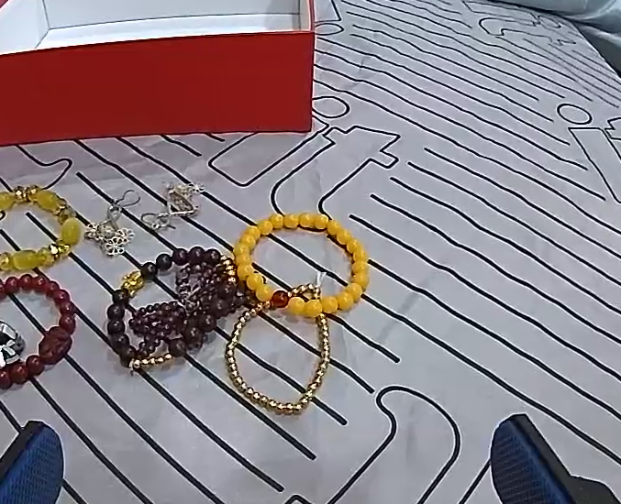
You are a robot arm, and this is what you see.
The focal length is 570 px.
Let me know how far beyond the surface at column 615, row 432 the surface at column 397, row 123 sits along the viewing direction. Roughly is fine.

It's 14cm deeper.

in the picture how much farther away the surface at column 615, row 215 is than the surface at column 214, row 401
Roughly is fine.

8cm, approximately.

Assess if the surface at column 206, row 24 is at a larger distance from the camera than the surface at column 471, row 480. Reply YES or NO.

YES

